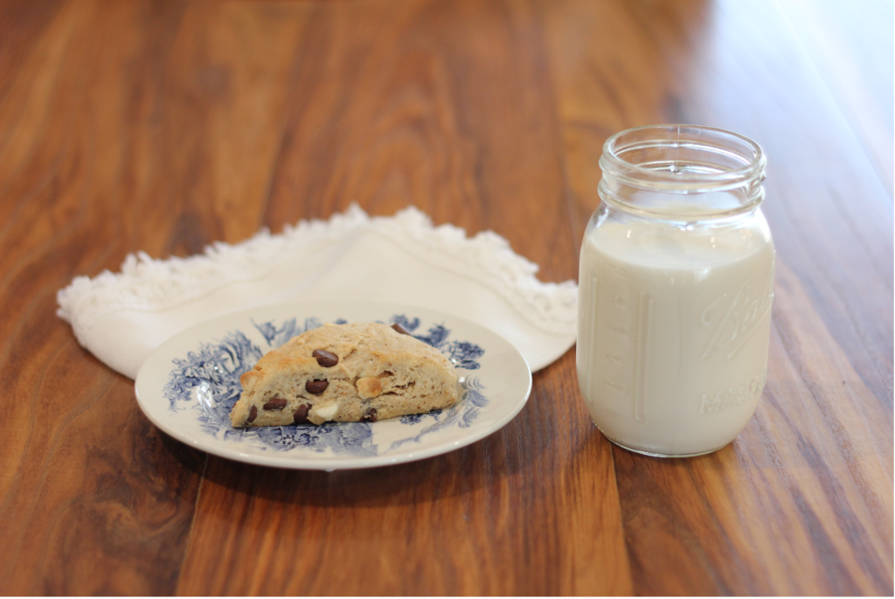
What's the depth to the jar of milk seen at [676, 289]?
1. 0.478 metres
2. 0.759 metres
Answer: 1. 0.478 metres
Distance of the white cloth napkin seen at [326, 274] from the lens?
1. 0.673 metres
2. 0.310 metres
Answer: 1. 0.673 metres
What's the depth to the point at [352, 339]?
1. 2.383 metres
2. 0.529 metres
3. 0.874 metres
4. 1.443 metres
Answer: 2. 0.529 metres
Which one's further back, the point at [131, 139] or the point at [751, 454]?
1. the point at [751, 454]
2. the point at [131, 139]
Answer: 2. the point at [131, 139]
